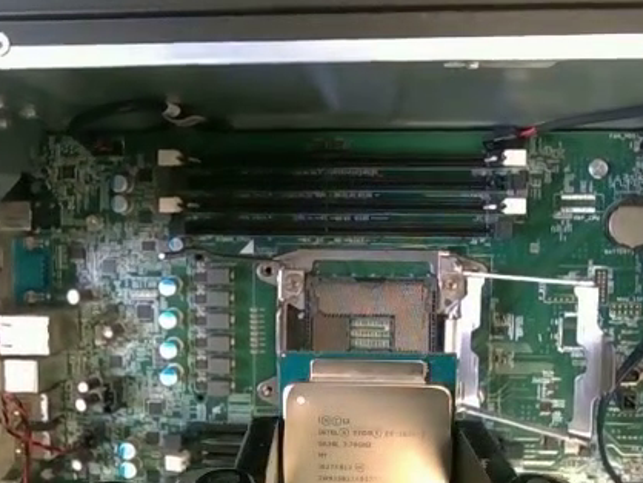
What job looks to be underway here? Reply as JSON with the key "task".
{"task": "installing or removing a computer processor"}
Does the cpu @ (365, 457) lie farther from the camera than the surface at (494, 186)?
no
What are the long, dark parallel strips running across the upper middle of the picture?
They are memory slots on the motherboard.
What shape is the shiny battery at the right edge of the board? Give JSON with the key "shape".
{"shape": "round"}
